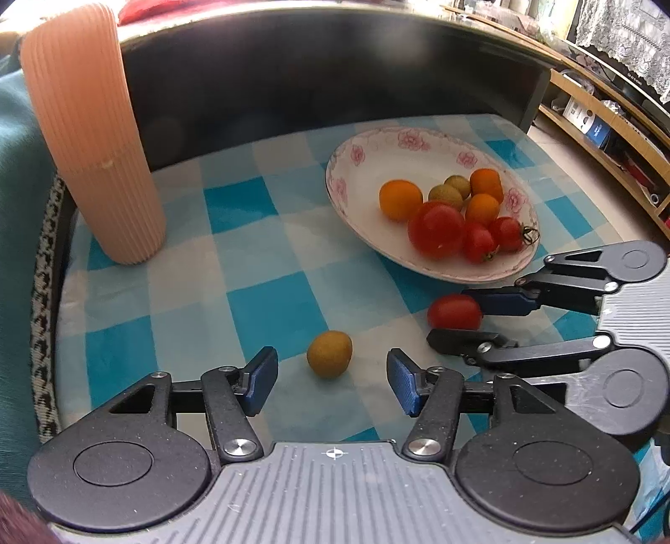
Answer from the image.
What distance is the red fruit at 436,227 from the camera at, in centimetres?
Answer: Approximately 20.1 centimetres.
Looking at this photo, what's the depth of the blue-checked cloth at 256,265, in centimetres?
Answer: Approximately 21.9 centimetres.
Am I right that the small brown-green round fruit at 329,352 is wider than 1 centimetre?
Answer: Yes.
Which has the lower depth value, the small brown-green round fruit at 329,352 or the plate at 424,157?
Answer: The small brown-green round fruit.
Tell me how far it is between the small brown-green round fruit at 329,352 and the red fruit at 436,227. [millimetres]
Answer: Approximately 109 millimetres.
